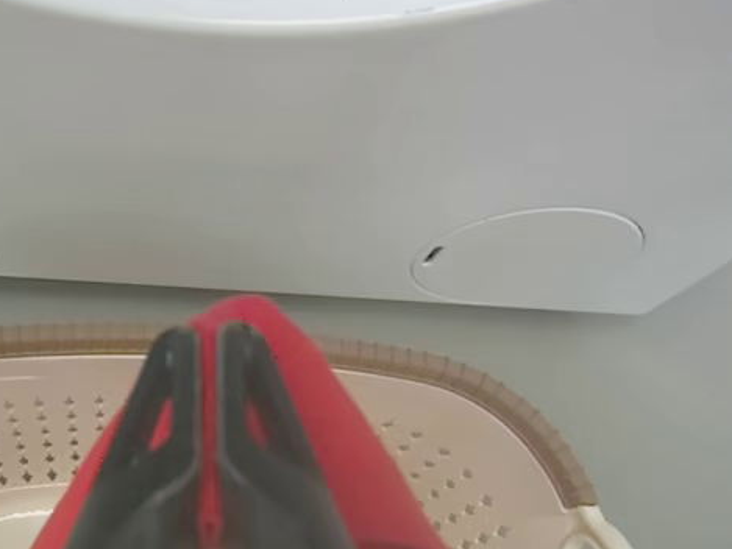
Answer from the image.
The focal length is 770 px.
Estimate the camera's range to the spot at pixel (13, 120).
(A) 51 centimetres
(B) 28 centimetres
B
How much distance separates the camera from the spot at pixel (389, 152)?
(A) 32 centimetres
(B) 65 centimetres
A
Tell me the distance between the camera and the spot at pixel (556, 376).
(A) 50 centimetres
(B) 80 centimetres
A
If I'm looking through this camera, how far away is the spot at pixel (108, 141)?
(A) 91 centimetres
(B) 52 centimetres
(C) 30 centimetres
C
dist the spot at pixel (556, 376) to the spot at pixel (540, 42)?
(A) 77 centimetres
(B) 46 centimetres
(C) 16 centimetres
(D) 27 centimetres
D
